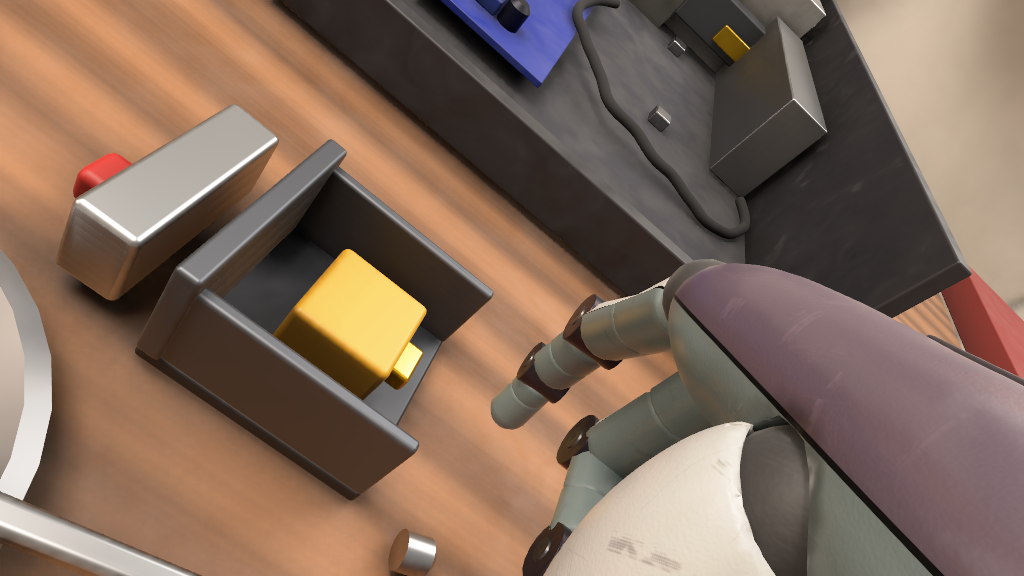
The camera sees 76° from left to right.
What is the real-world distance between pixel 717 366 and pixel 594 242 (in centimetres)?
35.9

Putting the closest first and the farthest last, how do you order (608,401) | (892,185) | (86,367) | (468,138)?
(86,367) → (608,401) → (468,138) → (892,185)

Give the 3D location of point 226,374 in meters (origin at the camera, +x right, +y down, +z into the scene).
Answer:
(-0.102, 0.031, 0.236)

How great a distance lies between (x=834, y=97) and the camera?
0.698 m

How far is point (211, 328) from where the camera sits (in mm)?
223

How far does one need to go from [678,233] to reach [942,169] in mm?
1715

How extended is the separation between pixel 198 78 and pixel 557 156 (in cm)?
21.1

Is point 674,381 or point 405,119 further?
point 405,119

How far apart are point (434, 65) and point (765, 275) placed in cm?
34.3

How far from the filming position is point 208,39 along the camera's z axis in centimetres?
36.3

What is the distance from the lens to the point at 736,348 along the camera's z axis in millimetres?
97

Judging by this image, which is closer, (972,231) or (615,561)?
(615,561)

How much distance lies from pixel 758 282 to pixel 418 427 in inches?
8.83

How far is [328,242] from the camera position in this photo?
31.3cm

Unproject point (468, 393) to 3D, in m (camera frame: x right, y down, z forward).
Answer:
(-0.022, 0.054, 0.336)

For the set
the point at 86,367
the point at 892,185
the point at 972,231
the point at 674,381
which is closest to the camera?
the point at 674,381

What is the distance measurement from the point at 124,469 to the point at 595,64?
1.615 feet

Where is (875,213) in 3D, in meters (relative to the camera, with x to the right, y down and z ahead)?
(0.276, -0.057, 0.499)

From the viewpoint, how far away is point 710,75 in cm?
91.9

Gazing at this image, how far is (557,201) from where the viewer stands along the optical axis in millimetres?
444

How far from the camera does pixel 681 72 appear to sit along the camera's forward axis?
0.838 metres

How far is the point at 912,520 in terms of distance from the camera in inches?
2.40
